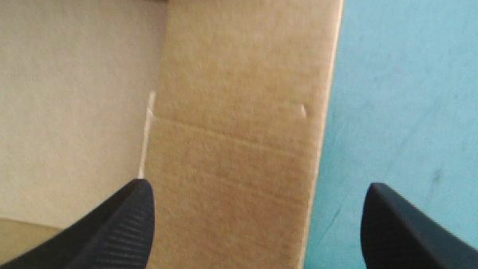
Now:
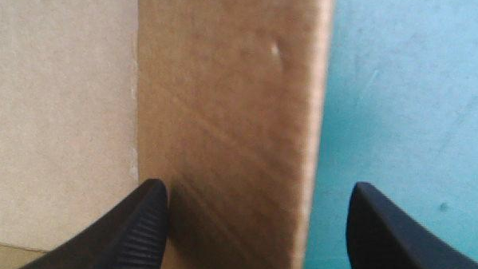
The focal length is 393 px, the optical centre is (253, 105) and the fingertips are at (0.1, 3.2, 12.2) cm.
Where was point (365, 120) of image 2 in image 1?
[341, 151]
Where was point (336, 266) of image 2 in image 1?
[324, 252]
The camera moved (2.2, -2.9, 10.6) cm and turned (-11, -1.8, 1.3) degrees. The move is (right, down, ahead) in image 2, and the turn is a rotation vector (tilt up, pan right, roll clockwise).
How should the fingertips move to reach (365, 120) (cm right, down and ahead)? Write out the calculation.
Match in image 1: (341, 151)
Lens distortion: small
Corrected for the turn = (341, 151) rotated by (11, 1.8, -1.3) degrees = (354, 73)
Parallax in y = 73 - 120 = -47 px
Pixels from centre = 73 - 105 = -32 px
Depth = (focal length * move down - pixels from centre * move ahead) / parallax = (393 * (-2.9) - (-32) * 10.6) / (-47) = (-1139.7 - (-339.2)) / (-47) = -800.5 / (-47) = 17.0 cm
Right of the camera = (x - centre x) * depth / focal length = (365 - 253) * 17.0 / 393 = 4.8 cm
Down from the camera = (y - centre y) * depth / focal length = (120 - 105) * 17.0 / 393 = 0.6 cm
Offset = (right, down, depth) - fingertips = (4.8, 0.6, 17.0) - (0.1, 3.2, 12.2) = (4.7, -2.6, 4.8) cm
Is that point where the fingertips would close? no
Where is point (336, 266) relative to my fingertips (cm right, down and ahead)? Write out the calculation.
Match in image 1: (324, 252)
Lens distortion: small
Corrected for the turn = (324, 252) rotated by (11, 1.8, -1.3) degrees = (335, 170)
Parallax in y = 170 - 266 = -96 px
Pixels from centre = 170 - 105 = 65 px
Depth = (focal length * move down - pixels from centre * move ahead) / parallax = (393 * (-2.9) - 65 * 10.6) / (-96) = (-1139.7 - 689) / (-96) = -1828.7 / (-96) = 19.0 cm
Right of the camera = (x - centre x) * depth / focal length = (336 - 253) * 19.0 / 393 = 4.0 cm
Down from the camera = (y - centre y) * depth / focal length = (266 - 105) * 19.0 / 393 = 7.8 cm
Offset = (right, down, depth) - fingertips = (4.0, 7.8, 19.0) - (0.1, 3.2, 12.2) = (3.9, 4.6, 6.8) cm
Is that point where the fingertips would close? no
